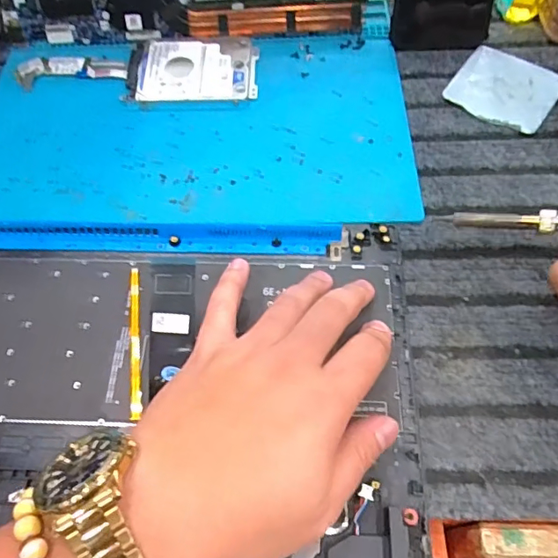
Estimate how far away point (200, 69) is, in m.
0.429
